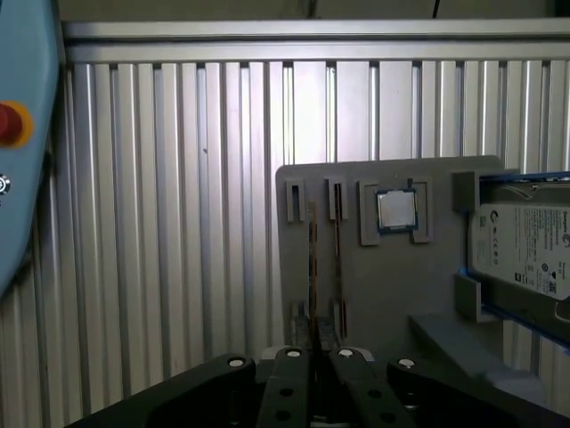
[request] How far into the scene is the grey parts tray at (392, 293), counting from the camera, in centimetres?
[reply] Roughly 32.2cm
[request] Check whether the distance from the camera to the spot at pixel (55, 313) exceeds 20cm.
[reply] Yes
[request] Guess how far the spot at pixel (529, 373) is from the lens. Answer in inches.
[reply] Roughly 7.7in
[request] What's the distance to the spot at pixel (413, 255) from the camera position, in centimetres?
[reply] Roughly 32.0cm
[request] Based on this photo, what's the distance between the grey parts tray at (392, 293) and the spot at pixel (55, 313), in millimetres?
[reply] Roughly 315mm
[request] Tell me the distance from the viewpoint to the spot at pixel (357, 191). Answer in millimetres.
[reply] Roughly 312mm
